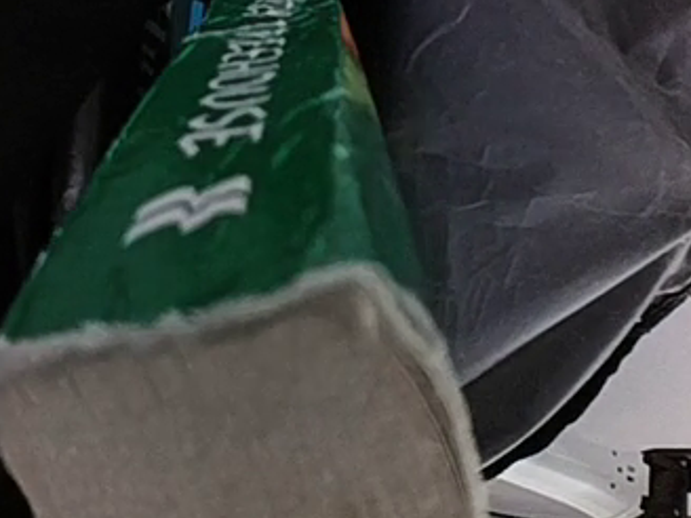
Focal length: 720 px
the surface at column 527, row 504 rearward offset from the surface at column 317, row 356:
31.3 inches
the surface at column 618, row 420 rearward offset from the surface at column 531, row 375:
20.1 inches
the surface at column 654, row 508 rearward offset from the surface at column 312, row 464:
21.8 inches
